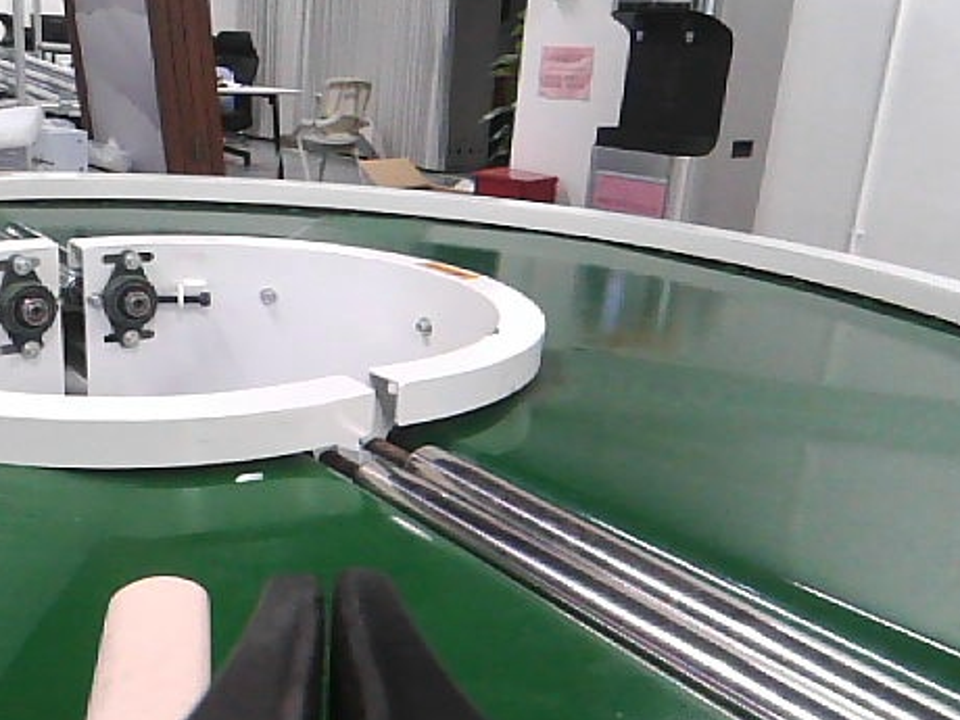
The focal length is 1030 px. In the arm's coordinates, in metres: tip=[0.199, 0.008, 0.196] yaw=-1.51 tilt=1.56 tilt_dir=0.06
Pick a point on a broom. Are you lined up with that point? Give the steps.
Broom: pixel (142, 687)
Where the gripper would land if lowered straight down: below the image
Offset right in the image ≈ -0.050 m
Offset up in the image ≈ 0.175 m
Image right, in the arm's axes = (cos(yaw), sin(yaw)) = (cos(-1.51), sin(-1.51)) = (0.061, -0.998)
Image up, in the arm's axes = (-sin(yaw), cos(yaw)) = (0.998, 0.061)
Move = offset right · image right + offset up · image up = -0.050 · (0.061, -0.998) + 0.175 · (0.998, 0.061) = (0.172, 0.061) m
Target = tip + move = (0.199, 0.008) + (0.172, 0.061) = (0.371, 0.069) m
Length of the move = √(0.172² + 0.061²) = 0.182 m
Lined up (within 0.02 m)? 0.182 ≥ 0.02, so no
